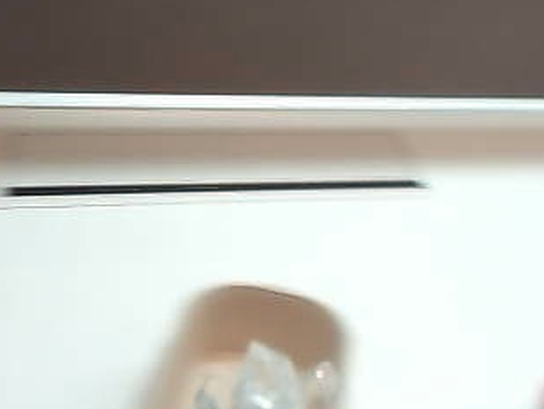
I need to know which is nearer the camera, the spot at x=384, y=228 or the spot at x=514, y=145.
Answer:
The spot at x=384, y=228.
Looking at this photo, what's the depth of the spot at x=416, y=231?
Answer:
70.1 centimetres.
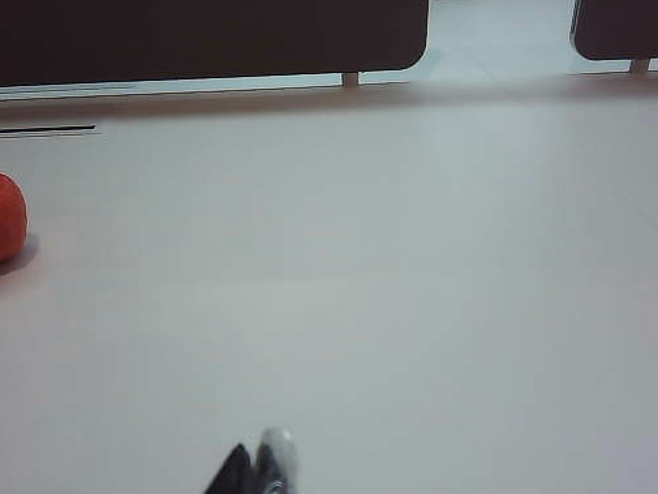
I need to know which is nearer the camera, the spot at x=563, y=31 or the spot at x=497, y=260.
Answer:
The spot at x=497, y=260.
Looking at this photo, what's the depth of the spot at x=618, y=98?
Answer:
73.4 centimetres.
